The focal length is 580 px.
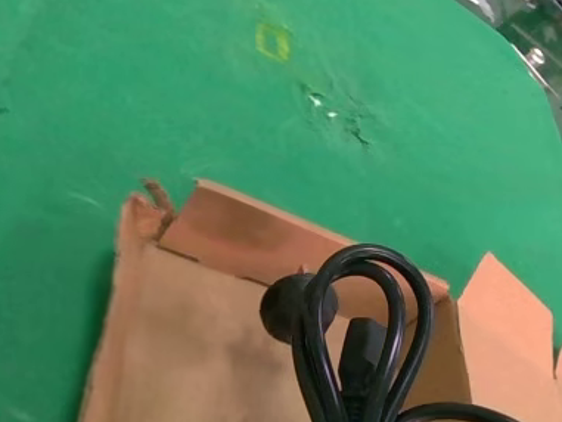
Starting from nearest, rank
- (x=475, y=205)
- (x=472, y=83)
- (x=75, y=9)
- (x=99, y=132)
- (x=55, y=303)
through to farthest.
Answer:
(x=55, y=303) → (x=99, y=132) → (x=75, y=9) → (x=475, y=205) → (x=472, y=83)

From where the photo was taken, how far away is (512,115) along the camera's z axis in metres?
0.686

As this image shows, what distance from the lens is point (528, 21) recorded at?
372.2 centimetres

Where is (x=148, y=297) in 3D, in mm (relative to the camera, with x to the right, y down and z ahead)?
(-68, 44, 297)

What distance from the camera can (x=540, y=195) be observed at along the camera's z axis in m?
0.616

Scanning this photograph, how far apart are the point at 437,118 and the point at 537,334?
0.787ft

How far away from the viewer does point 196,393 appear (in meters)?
0.284

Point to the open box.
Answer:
[204,374]

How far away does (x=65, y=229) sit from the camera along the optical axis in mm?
294

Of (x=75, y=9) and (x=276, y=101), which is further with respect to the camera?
(x=276, y=101)

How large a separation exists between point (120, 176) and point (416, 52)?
1.342 feet

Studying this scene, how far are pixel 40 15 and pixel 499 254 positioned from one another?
1.320ft

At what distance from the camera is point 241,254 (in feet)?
1.051

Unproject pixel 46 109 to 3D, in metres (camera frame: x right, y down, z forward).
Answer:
(-0.128, -0.055, 0.326)

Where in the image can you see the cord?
[357,329]

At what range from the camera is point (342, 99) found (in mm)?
501

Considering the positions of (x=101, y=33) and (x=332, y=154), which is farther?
(x=332, y=154)

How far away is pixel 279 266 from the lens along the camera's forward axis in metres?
0.328
